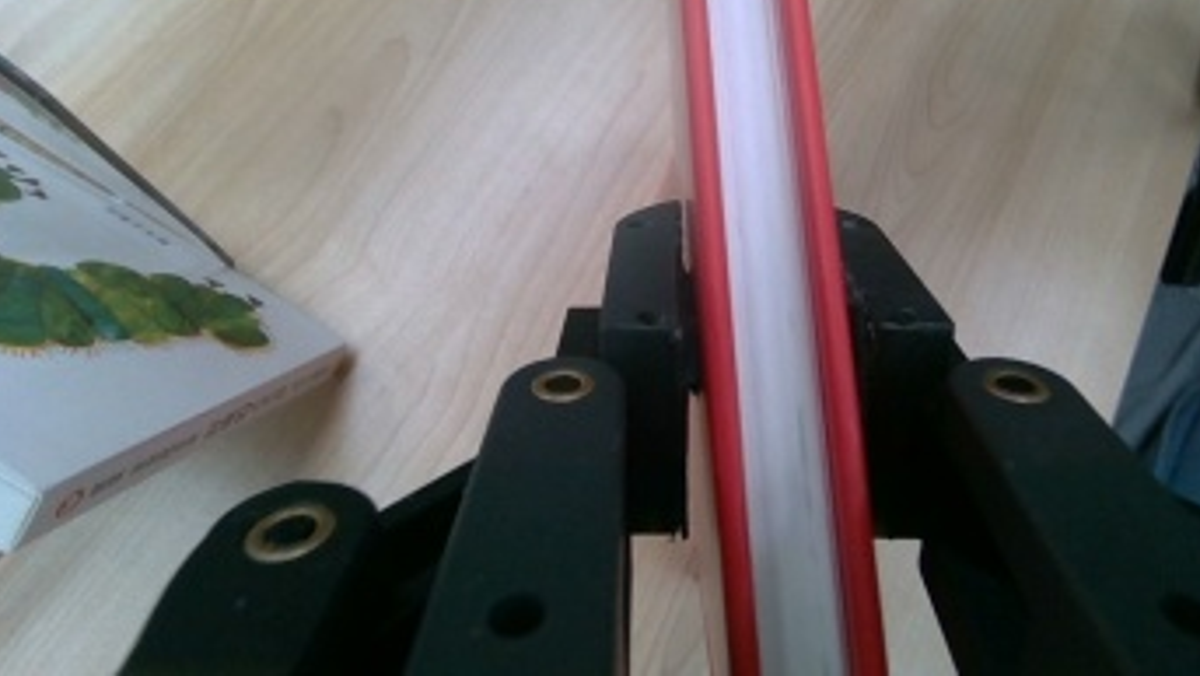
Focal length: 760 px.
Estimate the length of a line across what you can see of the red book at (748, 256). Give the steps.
Real size ≈ 1.5 cm
Edges: (695, 262), (838, 247)
Apparent size = √((838 − 695)² + (262 − 247)²) = 144 px
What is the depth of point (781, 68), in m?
0.086
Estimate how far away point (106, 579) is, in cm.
24.8
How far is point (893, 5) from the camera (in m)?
0.380
